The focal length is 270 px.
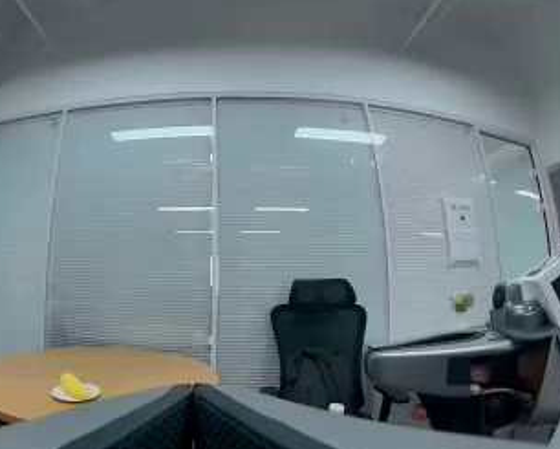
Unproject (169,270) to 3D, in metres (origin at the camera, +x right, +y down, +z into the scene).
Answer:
(-0.634, 0.266, 1.496)

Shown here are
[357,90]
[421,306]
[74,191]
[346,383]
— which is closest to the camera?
[346,383]

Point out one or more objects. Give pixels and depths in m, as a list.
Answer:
- cob [75,387]: 0.584 m

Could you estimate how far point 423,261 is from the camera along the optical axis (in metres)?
1.89

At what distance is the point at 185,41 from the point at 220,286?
188.0 centimetres

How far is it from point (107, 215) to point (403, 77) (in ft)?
8.28

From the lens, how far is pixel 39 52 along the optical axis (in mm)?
1622

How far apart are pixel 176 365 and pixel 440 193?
2083mm

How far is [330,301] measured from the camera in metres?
1.50

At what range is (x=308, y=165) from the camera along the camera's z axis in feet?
6.05

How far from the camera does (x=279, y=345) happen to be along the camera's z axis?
1.45 m

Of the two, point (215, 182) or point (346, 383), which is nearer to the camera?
point (346, 383)

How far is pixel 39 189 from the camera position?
1403 mm

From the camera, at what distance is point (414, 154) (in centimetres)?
206.8

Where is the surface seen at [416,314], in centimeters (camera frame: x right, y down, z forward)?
(92.1, 56.3, 179.5)

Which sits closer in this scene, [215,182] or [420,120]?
[215,182]

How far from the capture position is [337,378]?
1.27 m

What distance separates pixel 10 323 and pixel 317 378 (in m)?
1.94
